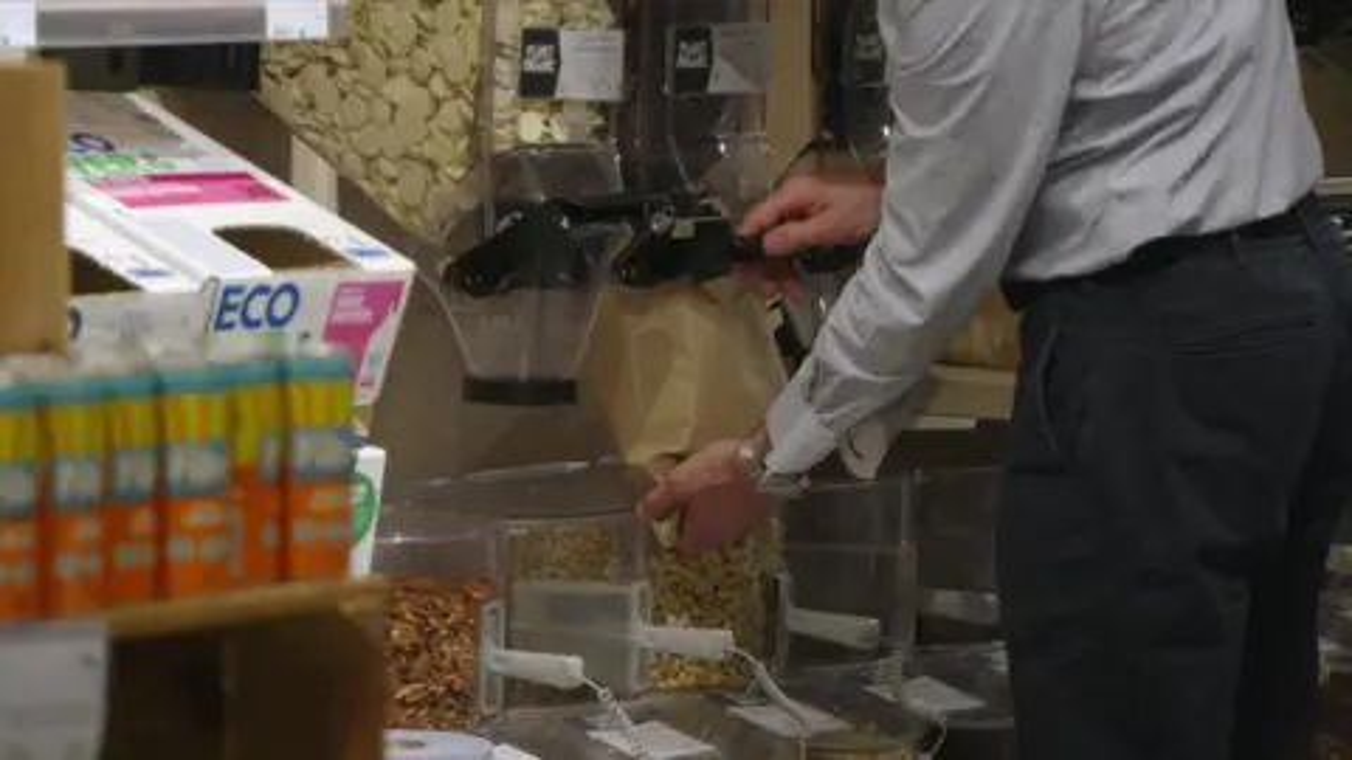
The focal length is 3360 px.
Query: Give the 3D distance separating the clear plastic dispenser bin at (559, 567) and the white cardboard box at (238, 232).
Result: 58.8 cm
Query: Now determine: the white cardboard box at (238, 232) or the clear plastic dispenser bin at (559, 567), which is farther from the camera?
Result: the clear plastic dispenser bin
